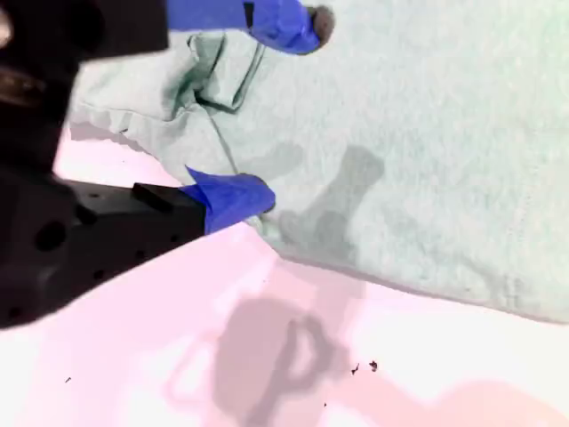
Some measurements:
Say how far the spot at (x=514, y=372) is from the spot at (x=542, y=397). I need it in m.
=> They're about 0.007 m apart.
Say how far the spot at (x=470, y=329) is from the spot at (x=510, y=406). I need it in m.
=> They're about 0.020 m apart.
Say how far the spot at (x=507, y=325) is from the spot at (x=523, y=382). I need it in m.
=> They're about 0.014 m apart.
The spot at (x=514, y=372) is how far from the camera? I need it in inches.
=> Approximately 3.5 in.
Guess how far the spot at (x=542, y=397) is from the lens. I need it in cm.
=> Roughly 8.6 cm from the viewpoint.
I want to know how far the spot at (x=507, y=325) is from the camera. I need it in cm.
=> Looks like 9.2 cm.
